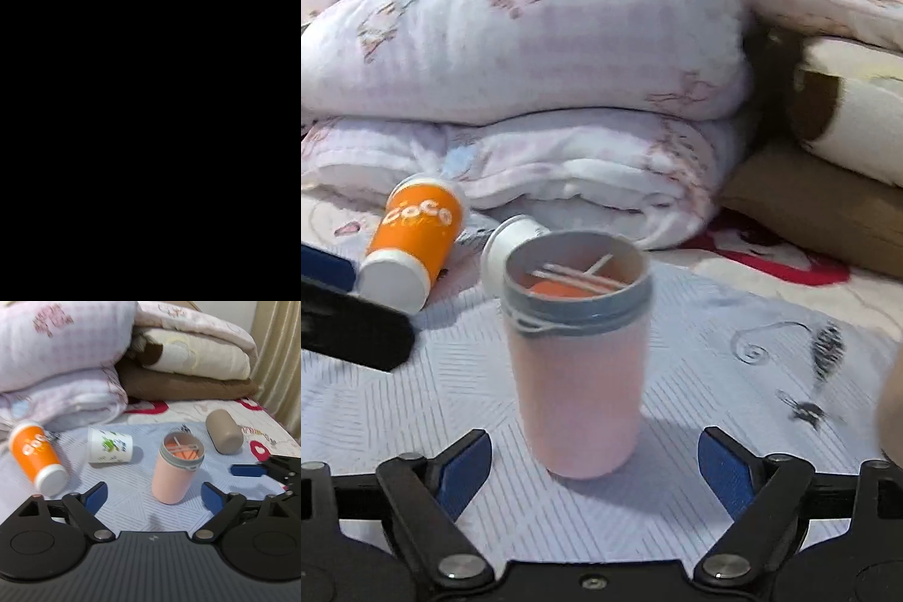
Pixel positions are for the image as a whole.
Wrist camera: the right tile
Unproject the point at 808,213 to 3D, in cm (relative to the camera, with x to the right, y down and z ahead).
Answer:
(22.3, -9.8, 44.3)

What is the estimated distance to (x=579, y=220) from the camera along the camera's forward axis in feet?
1.502

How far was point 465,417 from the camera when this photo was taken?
0.833 feet

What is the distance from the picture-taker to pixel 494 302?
0.357 meters

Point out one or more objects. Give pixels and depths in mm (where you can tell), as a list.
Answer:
- white printed cup (508,247)
- orange cup (416,238): 336 mm

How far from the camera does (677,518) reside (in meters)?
0.200

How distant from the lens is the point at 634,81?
0.386 m

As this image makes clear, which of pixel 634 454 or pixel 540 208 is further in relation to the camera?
pixel 540 208

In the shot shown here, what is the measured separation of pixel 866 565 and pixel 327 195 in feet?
2.500

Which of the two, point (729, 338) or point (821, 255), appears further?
point (821, 255)

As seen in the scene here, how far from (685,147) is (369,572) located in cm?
43.9

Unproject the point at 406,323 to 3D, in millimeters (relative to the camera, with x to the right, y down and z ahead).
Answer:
(-53, 5, 113)

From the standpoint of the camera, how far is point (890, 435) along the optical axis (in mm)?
211

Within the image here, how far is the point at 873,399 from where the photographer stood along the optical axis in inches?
10.40

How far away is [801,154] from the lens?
452 millimetres

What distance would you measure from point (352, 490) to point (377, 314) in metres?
0.047

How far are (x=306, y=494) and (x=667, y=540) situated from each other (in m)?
0.170

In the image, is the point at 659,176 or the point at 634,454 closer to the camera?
the point at 634,454
